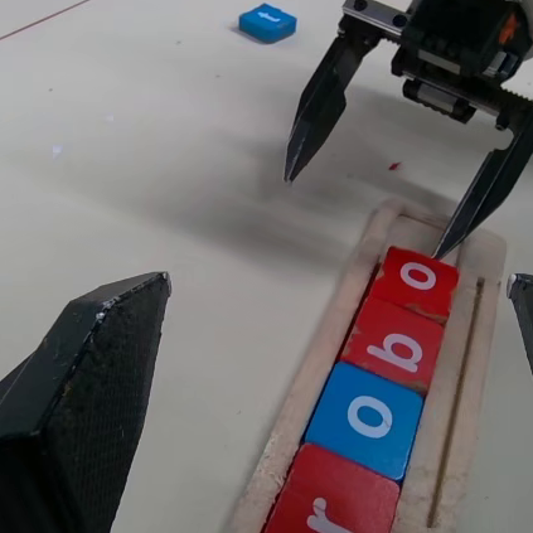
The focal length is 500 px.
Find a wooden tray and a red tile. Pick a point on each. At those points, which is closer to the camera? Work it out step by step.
Wooden tray: at (434, 489), depth: about 14.9 cm
Red tile: at (393, 342), depth: about 18.0 cm
Comparison: 14.9 < 18.0
Closer to the camera: wooden tray
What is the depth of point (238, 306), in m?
0.189
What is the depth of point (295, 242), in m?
0.218
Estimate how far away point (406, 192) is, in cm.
25.2
